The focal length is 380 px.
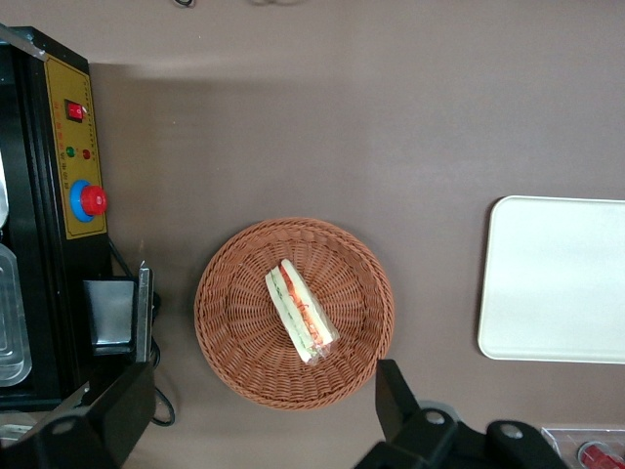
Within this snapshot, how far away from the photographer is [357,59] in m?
0.561

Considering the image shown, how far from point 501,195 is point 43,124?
0.635m

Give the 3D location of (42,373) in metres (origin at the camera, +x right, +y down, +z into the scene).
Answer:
(-0.348, 0.171, 0.480)

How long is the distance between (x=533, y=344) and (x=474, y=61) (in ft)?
1.501

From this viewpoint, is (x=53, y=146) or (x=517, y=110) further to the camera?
(x=517, y=110)

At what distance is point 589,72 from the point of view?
56.5cm

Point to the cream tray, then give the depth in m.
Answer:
[557, 277], 0.603 m

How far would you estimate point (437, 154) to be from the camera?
579 mm

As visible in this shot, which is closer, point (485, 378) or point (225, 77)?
point (225, 77)

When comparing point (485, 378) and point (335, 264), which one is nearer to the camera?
point (335, 264)

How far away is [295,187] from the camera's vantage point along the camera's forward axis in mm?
584

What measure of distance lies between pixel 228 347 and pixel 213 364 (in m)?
0.037

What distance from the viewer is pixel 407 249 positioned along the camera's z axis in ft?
1.961

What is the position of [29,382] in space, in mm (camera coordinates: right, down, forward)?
(-374, 187, 494)

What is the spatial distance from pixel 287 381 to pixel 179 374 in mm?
181

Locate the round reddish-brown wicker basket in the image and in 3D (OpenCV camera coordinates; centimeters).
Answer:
[229, 322], at (-13.4, 13.1, 59.7)

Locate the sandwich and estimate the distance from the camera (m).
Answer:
[300, 311], 0.511 m

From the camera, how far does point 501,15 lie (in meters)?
0.554

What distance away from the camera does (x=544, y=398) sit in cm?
63.1

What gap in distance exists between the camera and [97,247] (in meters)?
0.549
